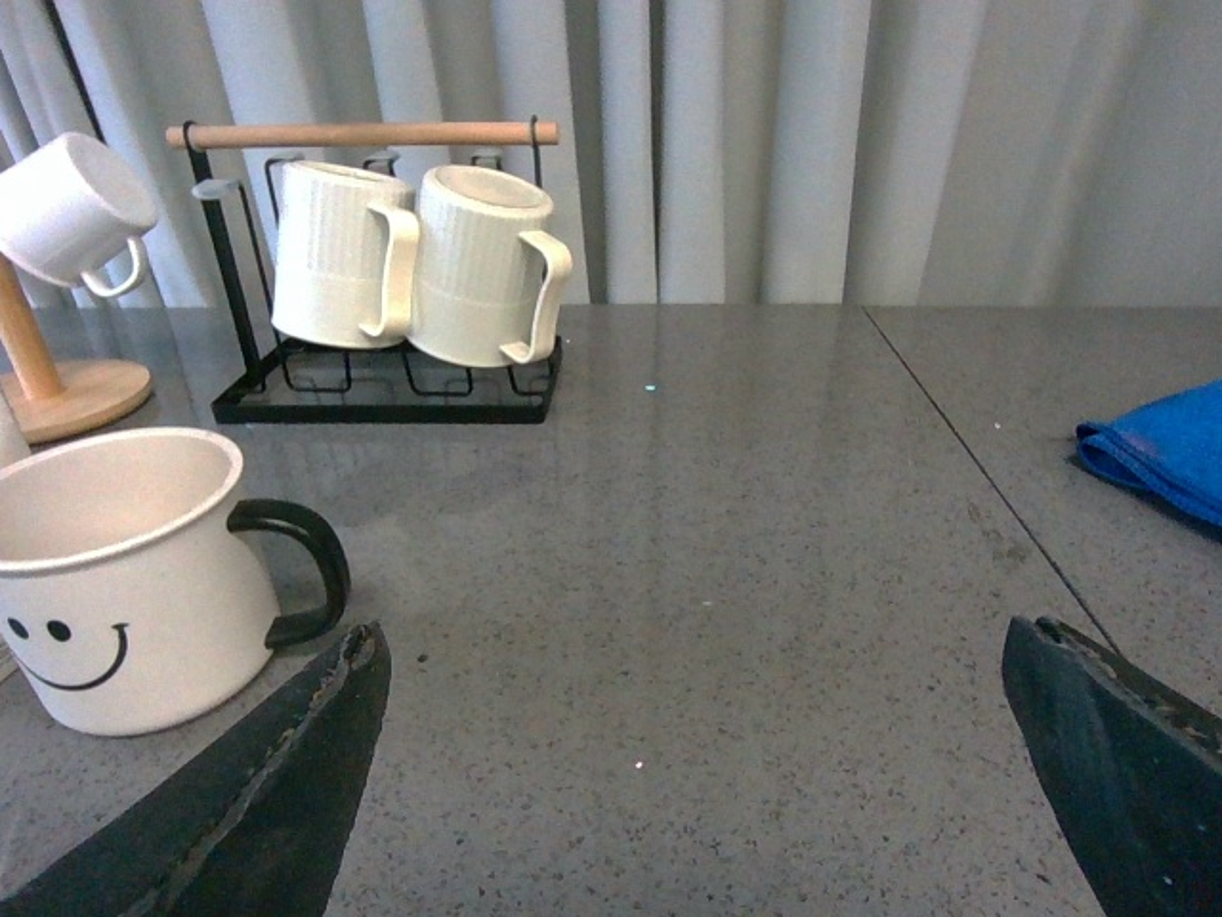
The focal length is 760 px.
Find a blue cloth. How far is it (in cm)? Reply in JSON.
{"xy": [1159, 449], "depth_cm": 41.1}
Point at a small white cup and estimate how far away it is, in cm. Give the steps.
Position in the image: (340, 287)
Opposite edges: (337, 346), (351, 168)
Span in pixels = √((351 − 337)² + (346 − 168)²) = 179 px
Physical span ≈ 10.2 cm
Distance = focal length × physical span / span in pixels = 760 × 10.2 / 179 = 43.3 cm
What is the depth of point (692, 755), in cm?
27.4
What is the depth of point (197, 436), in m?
0.308
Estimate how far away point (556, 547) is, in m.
0.384
